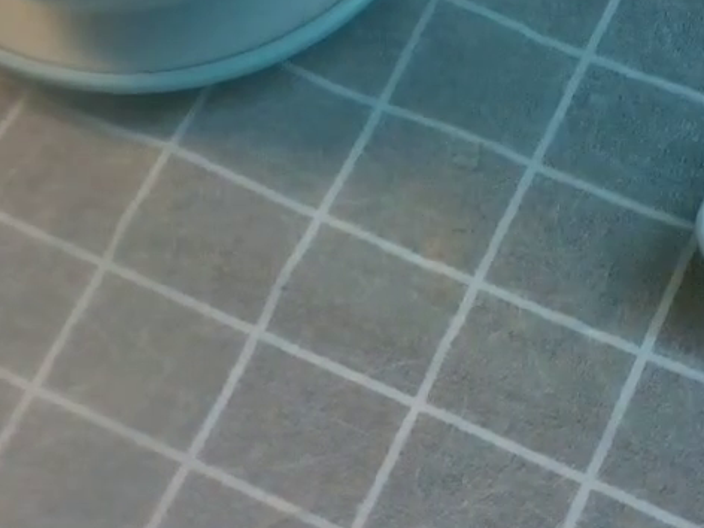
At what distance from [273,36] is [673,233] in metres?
0.12

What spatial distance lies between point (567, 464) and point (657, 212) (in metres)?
0.07

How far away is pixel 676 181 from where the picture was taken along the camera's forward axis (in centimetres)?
37.2

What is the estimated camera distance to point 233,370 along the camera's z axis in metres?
0.36

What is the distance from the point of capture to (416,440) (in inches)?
13.87

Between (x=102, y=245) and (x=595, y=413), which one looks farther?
(x=102, y=245)

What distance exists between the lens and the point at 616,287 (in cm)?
36.2

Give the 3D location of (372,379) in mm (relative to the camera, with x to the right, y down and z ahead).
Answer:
(5, 31, 360)

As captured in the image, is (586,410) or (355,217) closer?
(586,410)

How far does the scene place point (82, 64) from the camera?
38.6 centimetres

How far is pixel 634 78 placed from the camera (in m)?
0.39

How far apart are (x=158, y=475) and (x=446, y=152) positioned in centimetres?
11.9

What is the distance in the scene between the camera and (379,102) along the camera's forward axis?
391 millimetres

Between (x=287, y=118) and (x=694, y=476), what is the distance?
151 mm

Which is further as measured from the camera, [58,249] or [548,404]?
[58,249]

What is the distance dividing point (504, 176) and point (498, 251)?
0.90 inches

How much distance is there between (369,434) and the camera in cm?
35.4

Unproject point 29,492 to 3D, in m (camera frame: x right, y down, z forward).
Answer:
(-0.084, 0.060, 0.358)

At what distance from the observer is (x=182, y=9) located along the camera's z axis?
1.241 ft

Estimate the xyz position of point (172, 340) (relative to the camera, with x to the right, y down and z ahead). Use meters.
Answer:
(-0.049, 0.021, 0.370)
